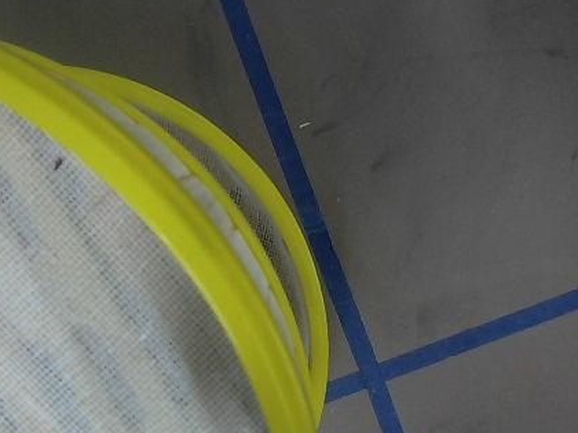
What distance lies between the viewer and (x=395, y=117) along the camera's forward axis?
0.975 ft

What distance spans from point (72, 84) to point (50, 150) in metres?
0.022

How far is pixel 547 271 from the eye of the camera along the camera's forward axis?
30.9 cm

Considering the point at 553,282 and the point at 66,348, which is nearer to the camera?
the point at 66,348

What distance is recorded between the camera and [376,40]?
29.3 centimetres

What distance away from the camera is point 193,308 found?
156 mm

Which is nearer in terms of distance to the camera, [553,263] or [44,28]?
[44,28]

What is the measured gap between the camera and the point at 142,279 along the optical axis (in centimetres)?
15.6

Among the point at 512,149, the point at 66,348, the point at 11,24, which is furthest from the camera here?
the point at 512,149

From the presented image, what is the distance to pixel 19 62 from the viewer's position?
124 millimetres

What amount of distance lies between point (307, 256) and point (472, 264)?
85 mm

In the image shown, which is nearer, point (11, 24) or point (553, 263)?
point (11, 24)

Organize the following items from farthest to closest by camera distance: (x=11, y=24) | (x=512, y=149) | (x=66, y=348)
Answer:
1. (x=512, y=149)
2. (x=11, y=24)
3. (x=66, y=348)

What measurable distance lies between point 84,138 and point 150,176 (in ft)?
0.048

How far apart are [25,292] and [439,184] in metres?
0.200

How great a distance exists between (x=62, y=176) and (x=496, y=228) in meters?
0.218

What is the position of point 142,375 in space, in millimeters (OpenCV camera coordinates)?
(-38, 42, 164)

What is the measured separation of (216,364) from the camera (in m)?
0.158

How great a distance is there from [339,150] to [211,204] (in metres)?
0.167

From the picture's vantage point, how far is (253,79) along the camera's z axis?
291 millimetres

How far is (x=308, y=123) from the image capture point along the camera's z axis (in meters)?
0.294

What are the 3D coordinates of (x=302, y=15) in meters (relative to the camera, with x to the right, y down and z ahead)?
(0.006, -0.090, 0.290)

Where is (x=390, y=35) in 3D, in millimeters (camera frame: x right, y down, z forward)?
(45, -82, 293)
